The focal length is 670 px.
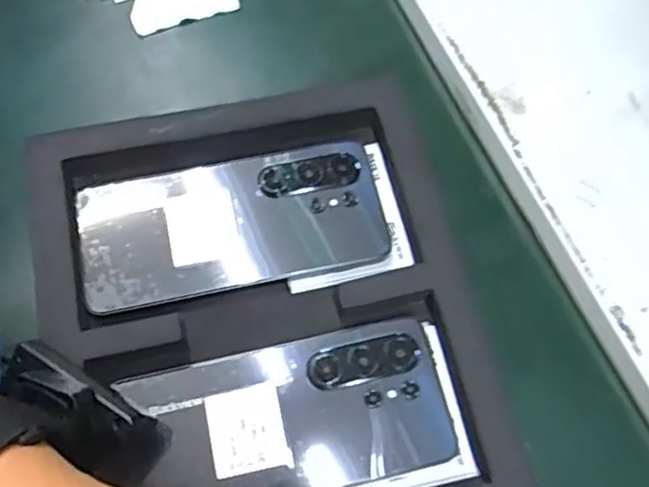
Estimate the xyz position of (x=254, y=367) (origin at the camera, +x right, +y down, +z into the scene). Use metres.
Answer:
(-0.036, 0.065, 0.349)

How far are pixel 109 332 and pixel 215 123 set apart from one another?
0.434 feet

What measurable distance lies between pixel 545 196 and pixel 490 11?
0.138 metres

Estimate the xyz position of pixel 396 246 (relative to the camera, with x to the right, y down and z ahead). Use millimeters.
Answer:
(41, 2, 383)

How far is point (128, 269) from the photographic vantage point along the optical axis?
367 millimetres

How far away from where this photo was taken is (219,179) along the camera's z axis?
1.275 ft

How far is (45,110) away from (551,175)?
318 millimetres

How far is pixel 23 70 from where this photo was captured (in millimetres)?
439

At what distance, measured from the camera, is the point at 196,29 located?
456mm

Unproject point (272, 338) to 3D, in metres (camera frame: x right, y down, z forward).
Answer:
(-0.028, 0.051, 0.359)

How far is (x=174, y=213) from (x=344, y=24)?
18.0cm

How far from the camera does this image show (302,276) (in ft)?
1.222

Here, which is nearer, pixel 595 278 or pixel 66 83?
pixel 595 278

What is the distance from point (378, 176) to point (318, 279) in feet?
0.254

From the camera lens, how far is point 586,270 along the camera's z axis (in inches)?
14.80

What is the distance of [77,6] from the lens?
0.456 meters

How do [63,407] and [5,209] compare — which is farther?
[5,209]

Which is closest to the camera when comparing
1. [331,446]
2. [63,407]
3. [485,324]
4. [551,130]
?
[63,407]

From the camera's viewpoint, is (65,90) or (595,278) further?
(65,90)

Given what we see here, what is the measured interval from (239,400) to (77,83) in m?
0.238

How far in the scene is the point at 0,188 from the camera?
40.7 cm

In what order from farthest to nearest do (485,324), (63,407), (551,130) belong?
(551,130) > (485,324) > (63,407)

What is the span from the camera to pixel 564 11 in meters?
0.448
